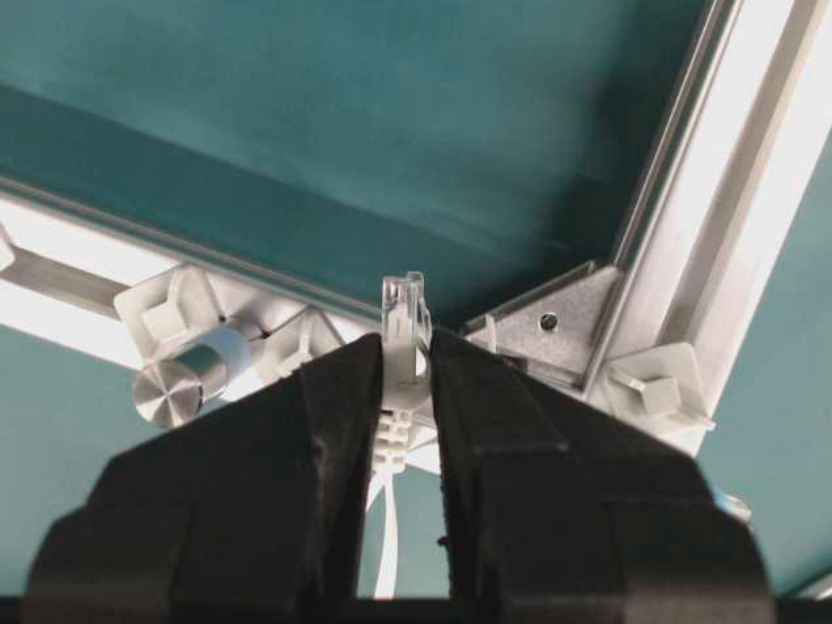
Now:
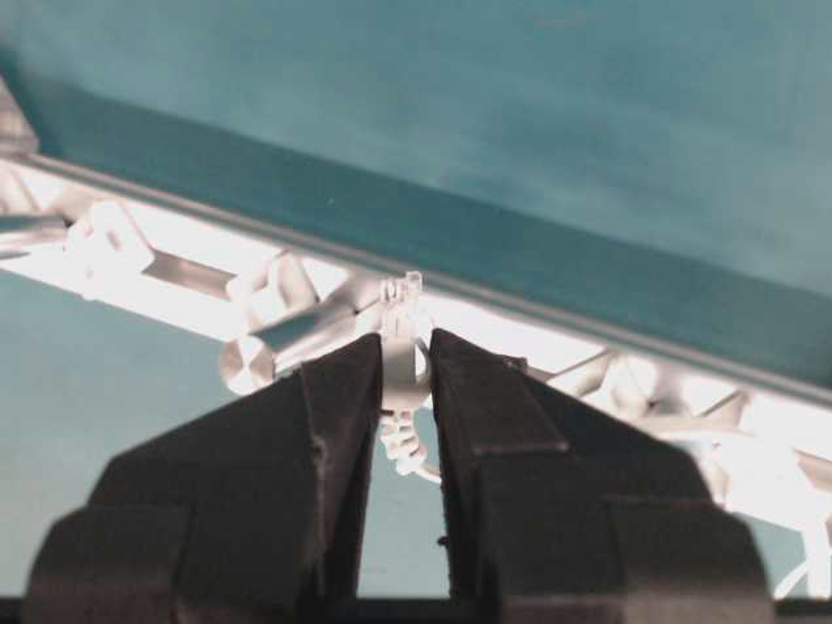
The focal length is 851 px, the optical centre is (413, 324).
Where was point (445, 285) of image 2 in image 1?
[29, 195]
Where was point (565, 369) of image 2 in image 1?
[141, 282]
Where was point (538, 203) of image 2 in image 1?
[145, 121]
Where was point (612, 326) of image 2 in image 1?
[214, 250]
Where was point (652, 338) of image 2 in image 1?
[252, 264]
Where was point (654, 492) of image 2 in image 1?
on the gripper
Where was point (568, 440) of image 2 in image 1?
on the gripper
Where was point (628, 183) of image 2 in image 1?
[235, 107]
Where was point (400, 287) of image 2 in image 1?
moved
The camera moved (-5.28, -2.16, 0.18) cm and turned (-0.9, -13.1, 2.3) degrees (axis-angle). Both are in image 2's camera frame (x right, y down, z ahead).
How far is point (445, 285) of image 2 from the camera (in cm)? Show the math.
Match in image 1: (29, 195)
Lens distortion: small
Without the rotation = (29, 195) rotated by (0.9, 13.1, -2.3) degrees = (239, 202)
Disparity in x = 239 − 445 = -206 px
Pixels from centre = 239 − 413 = -174 px
Depth = (focal length × move right − pixels from centre × move ahead) / disparity = (851 × (-5.28) − (-174) × 0.18) / (-206) = (-4493.28 − (-31.32)) / (-206) = -4461.96 / (-206) = 21.7 cm
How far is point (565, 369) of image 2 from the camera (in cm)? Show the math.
Match in image 1: (141, 282)
Lens distortion: small
Without the rotation = (141, 282) rotated by (0.9, 13.1, -2.3) degrees = (342, 277)
Disparity in x = 342 − 565 = -223 px
Pixels from centre = 342 − 413 = -71 px
Depth = (focal length × move right − pixels from centre × move ahead) / disparity = (851 × (-5.28) − (-71) × 0.18) / (-223) = (-4493.28 − (-12.78)) / (-223) = -4480.5 / (-223) = 20.1 cm
